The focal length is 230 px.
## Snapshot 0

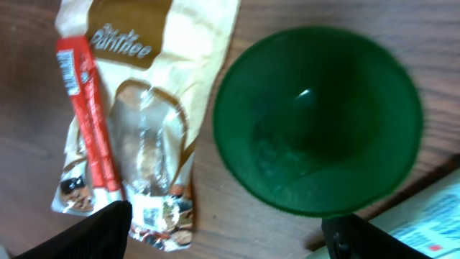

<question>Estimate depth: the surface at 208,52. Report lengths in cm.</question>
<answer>15.5 cm</answer>
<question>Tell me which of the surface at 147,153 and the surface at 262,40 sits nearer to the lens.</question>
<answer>The surface at 262,40</answer>
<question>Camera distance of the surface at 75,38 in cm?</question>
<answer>17.1 cm</answer>
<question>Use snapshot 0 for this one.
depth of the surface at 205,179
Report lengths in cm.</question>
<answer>20.6 cm</answer>
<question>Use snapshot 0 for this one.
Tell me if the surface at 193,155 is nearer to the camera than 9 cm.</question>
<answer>No</answer>
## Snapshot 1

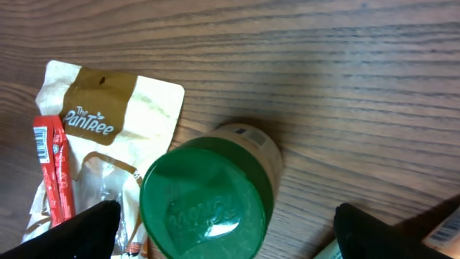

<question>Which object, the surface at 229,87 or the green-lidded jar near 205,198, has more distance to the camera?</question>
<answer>The surface at 229,87</answer>
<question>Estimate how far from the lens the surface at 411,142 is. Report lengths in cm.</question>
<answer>15.2 cm</answer>
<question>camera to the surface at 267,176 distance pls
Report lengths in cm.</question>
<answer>11.8 cm</answer>
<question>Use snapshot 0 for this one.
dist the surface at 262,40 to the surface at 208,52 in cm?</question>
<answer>3.6 cm</answer>
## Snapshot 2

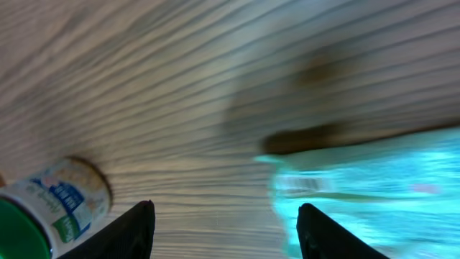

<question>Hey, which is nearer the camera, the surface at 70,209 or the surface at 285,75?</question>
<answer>The surface at 285,75</answer>
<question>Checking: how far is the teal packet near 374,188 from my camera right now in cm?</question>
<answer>14.7 cm</answer>
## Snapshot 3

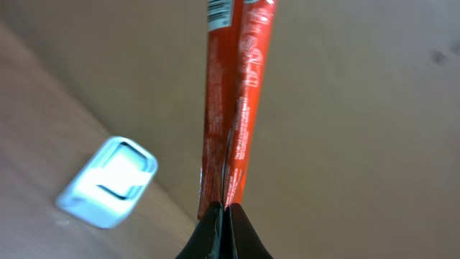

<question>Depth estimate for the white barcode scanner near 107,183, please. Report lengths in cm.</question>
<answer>35.9 cm</answer>
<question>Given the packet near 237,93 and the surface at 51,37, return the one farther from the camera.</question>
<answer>The surface at 51,37</answer>
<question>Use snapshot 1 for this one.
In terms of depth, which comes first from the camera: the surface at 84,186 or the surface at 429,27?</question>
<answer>The surface at 429,27</answer>
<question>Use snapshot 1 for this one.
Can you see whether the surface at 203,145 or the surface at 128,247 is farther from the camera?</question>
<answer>The surface at 128,247</answer>
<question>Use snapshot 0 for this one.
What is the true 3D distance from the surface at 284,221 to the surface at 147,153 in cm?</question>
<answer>12.4 cm</answer>
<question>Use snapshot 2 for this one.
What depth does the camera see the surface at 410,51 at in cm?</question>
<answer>12.0 cm</answer>
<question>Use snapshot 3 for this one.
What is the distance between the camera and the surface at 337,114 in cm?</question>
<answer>35.8 cm</answer>
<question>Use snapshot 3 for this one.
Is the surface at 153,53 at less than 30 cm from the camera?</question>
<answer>No</answer>
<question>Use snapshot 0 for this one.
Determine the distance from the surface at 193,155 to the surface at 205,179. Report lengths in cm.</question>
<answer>2.5 cm</answer>
